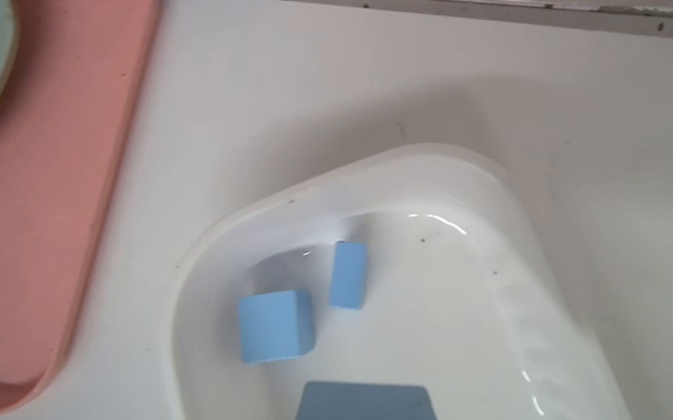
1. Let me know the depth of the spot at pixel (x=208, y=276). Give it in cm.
about 19.7 cm
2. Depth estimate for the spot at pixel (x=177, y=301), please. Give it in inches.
about 7.2 in
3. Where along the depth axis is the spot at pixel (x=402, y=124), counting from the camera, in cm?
about 24.4 cm
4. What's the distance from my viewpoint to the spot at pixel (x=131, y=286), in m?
about 0.248 m
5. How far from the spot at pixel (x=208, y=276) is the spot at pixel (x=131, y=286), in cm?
about 7.9 cm
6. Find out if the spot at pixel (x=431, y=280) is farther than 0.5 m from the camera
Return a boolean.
false
